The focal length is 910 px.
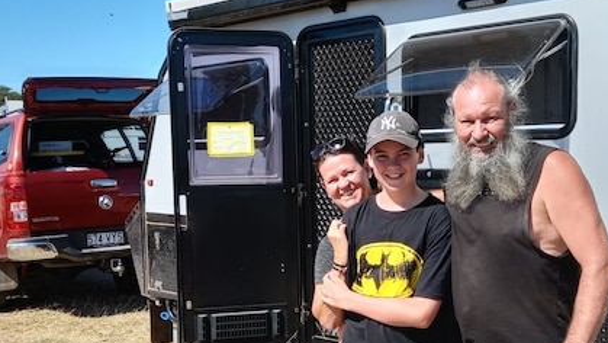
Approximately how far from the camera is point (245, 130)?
5.40 meters

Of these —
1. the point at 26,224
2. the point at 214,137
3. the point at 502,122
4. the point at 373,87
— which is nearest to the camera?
the point at 502,122

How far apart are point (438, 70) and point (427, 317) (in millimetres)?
1838

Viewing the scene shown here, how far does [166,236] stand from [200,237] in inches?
23.8

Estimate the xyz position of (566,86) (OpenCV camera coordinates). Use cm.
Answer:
(109, -35, 372)

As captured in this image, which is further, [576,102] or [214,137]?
[214,137]

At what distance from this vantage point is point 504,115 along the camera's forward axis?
103 inches

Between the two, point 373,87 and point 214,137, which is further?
point 214,137

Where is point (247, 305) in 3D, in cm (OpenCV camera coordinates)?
(-33, 79, 535)

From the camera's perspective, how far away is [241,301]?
5348 mm

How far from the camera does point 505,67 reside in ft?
12.7

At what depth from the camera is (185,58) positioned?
17.1 feet

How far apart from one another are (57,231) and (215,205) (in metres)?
3.84

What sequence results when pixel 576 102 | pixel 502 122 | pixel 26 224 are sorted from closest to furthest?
pixel 502 122 < pixel 576 102 < pixel 26 224

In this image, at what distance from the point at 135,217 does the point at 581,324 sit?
4.86 meters

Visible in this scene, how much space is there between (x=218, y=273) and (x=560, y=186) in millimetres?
3144

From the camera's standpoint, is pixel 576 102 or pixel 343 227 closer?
pixel 343 227

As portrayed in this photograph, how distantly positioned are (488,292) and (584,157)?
124cm

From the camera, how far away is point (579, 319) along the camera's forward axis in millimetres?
2436

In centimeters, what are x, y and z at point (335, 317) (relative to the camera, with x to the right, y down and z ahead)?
(10, 47, 293)

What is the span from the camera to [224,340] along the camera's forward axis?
5346 mm

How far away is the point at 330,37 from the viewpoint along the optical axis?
5029 mm

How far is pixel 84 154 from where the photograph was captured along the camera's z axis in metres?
9.04
